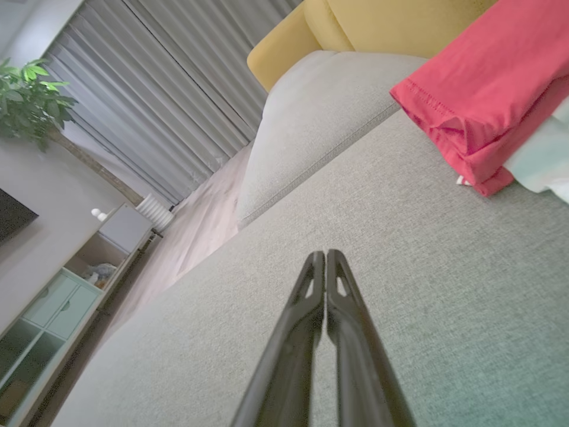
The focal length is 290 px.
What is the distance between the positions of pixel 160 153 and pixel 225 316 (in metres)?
3.964

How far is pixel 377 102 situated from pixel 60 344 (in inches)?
90.68

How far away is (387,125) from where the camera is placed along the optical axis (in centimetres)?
36.6

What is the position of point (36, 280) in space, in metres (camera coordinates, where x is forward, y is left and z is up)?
(2.296, 1.822, -0.500)

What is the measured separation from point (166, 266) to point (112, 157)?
2326mm

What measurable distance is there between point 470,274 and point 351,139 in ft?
1.477

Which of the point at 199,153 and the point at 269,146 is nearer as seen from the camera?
the point at 269,146

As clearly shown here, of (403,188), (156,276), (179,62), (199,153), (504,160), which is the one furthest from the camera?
(199,153)

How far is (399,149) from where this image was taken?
0.280m

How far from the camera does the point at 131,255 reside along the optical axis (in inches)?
106.49

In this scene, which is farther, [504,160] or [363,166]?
[363,166]

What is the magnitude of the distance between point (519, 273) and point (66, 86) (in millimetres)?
4441

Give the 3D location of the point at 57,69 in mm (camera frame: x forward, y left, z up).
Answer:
(3458, 2413, 1539)

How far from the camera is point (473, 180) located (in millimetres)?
160

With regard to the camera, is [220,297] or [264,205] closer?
[220,297]

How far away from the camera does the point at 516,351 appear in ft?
0.350

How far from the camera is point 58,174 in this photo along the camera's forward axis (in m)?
3.098

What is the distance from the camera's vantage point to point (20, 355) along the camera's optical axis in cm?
177.9

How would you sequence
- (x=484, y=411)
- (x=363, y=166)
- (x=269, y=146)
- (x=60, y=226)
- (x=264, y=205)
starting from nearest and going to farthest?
(x=484, y=411)
(x=363, y=166)
(x=264, y=205)
(x=269, y=146)
(x=60, y=226)

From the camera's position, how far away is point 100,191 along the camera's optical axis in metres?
3.357

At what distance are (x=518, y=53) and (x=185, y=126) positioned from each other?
12.819 ft

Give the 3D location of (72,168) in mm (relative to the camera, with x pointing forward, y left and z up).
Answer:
(3271, 2157, 457)

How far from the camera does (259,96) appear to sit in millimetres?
3556
